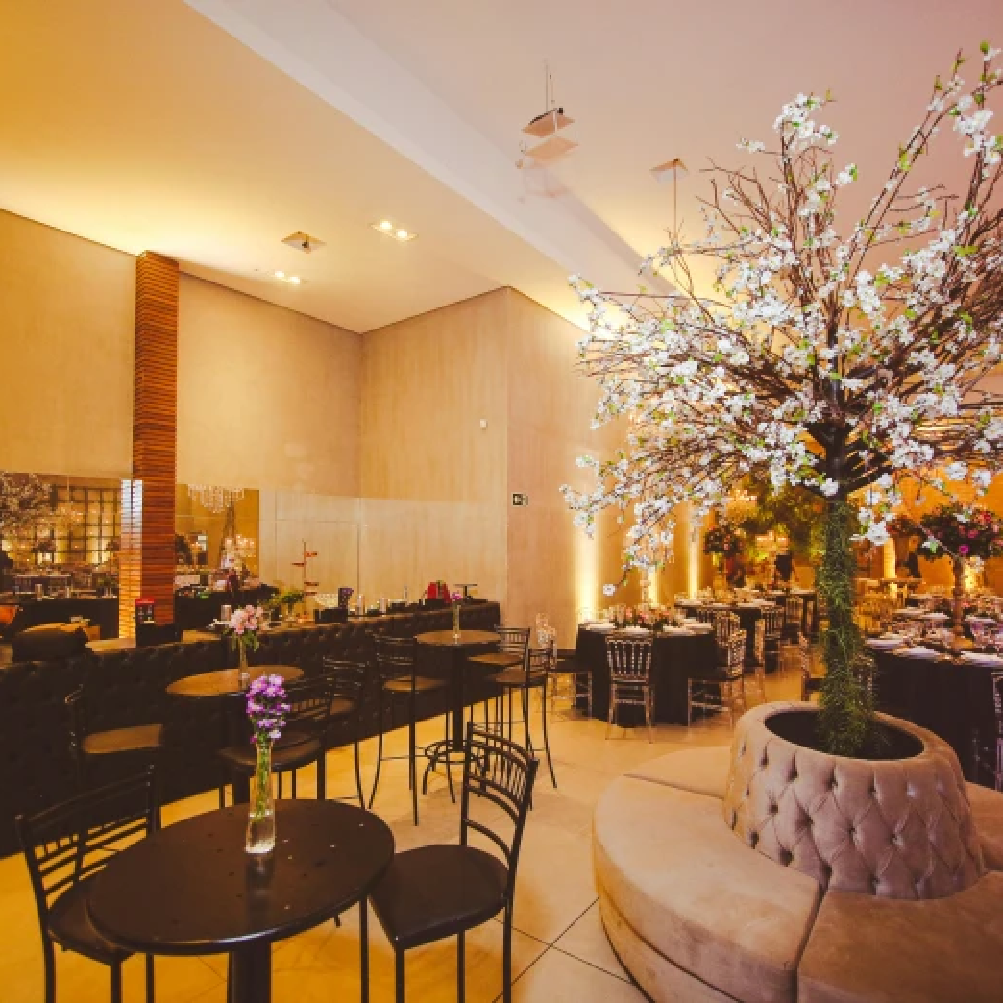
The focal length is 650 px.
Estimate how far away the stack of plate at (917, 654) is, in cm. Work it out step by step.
Edge pixels: (894, 650), (943, 656)
Physical span: about 38.2 cm
Span in pixels = sqrt((943 - 894)^2 + (656 - 650)^2) = 49 px
Depth = focal length * physical span / span in pixels = 650 * 38.2 / 49 = 506.7 cm
